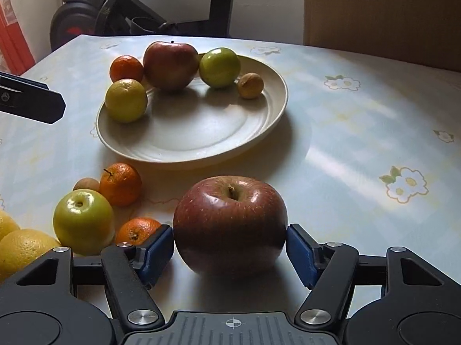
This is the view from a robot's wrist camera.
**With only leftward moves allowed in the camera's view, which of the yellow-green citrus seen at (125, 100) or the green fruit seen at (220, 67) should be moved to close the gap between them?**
the green fruit

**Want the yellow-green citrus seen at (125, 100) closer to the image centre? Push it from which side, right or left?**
left

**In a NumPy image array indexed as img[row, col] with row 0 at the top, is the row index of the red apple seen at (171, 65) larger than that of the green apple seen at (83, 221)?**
no

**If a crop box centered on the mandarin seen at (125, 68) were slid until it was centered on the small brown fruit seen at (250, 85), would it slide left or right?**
right

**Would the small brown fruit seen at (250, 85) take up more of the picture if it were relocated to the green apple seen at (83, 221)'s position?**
yes

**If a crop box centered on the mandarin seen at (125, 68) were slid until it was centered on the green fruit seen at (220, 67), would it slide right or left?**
right

